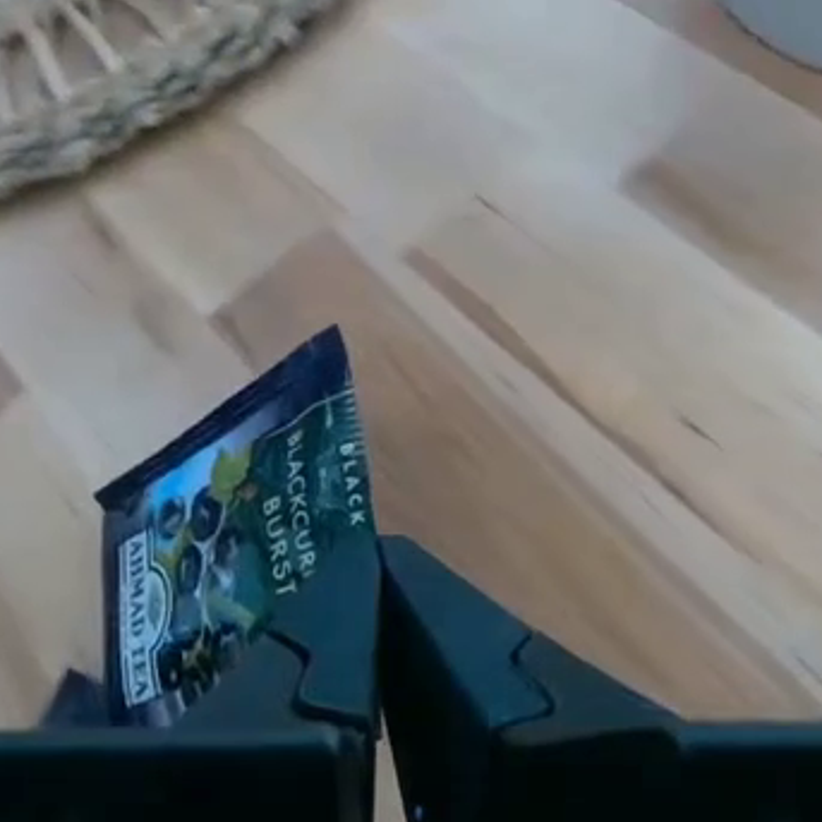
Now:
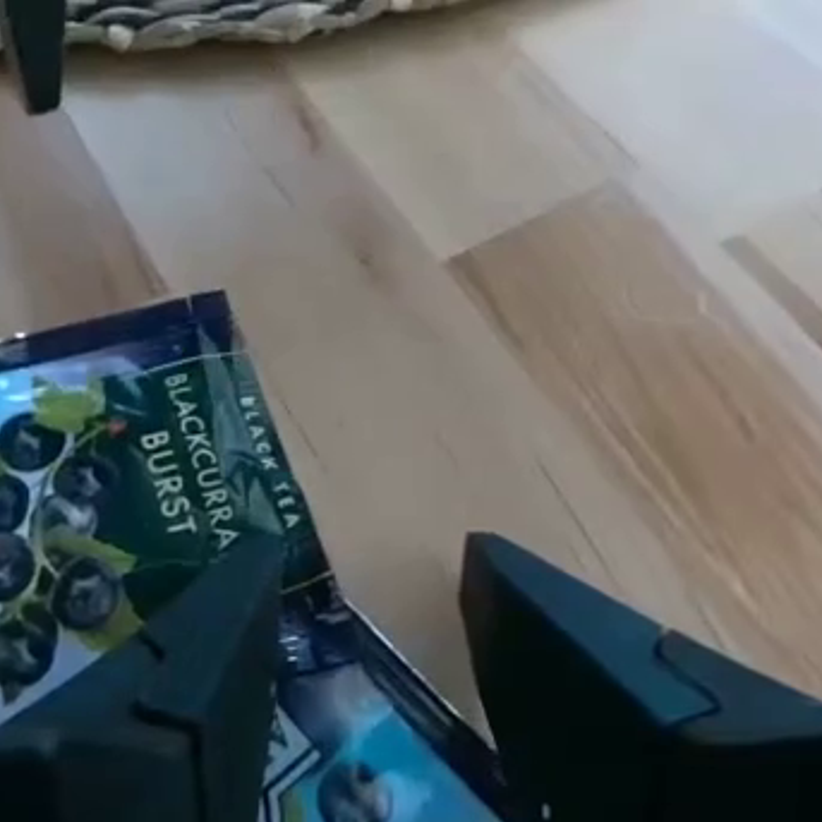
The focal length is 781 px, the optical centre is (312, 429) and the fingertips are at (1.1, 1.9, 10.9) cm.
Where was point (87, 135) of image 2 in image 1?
out of view
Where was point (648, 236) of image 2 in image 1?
[350, 264]
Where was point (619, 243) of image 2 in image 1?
[330, 275]
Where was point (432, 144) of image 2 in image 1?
[191, 226]
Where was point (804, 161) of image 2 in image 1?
[458, 175]
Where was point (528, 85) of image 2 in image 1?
[256, 157]
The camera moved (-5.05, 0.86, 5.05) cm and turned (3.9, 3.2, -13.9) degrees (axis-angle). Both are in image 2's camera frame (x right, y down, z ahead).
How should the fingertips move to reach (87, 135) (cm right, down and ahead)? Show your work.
Match in image 1: out of view, so can't triangulate
Depth ~ 14.4 cm
Right of the camera = (x - centre x) * depth / focal length = (87 - 312) * 14.4 / 781 = -4.1 cm
Down from the camera = (y - centre y) * depth / focal length = (135 - 429) * 14.4 / 781 = -5.4 cm
Offset = (right, down, depth) - fingertips = (-4.1, -5.4, 14.4) - (1.1, 1.9, 10.9) = (-5.2, -7.3, 3.5) cm
Would closing now pinch that exact spot? no
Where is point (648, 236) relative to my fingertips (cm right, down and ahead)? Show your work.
Match in image 1: (350, 264)
Lens distortion: small
With the camera's turn undone = (350, 264) rotated by (-3.9, -3.2, 13.9) degrees = (338, 327)
Disparity in x = 338 - 648 = -310 px
Pixels from centre = 338 - 312 = 26 px
Depth = (focal length * move right - pixels from centre * move ahead) / disparity = (781 * (-5.05) - 26 * 5.05) / (-310) = (-3944.05 - 131.3) / (-310) = -4075.35 / (-310) = 13.1 cm
Right of the camera = (x - centre x) * depth / focal length = (648 - 312) * 13.1 / 781 = 5.6 cm
Down from the camera = (y - centre y) * depth / focal length = (236 - 429) * 13.1 / 781 = -3.2 cm
Offset = (right, down, depth) - fingertips = (5.6, -3.2, 13.1) - (1.1, 1.9, 10.9) = (4.5, -5.1, 2.2) cm
Would closing now pinch that exact spot? no
